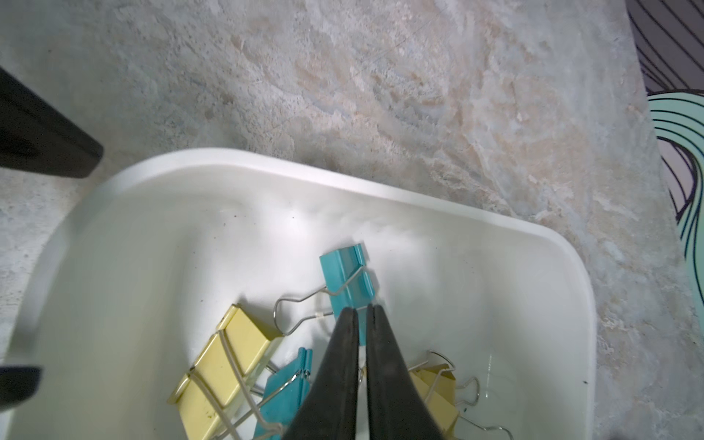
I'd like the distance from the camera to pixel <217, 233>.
140 millimetres
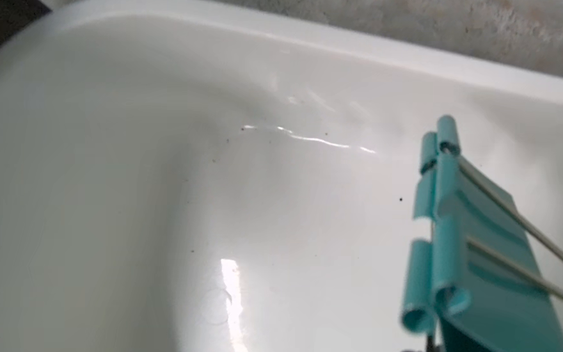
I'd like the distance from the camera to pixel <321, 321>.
157 millimetres
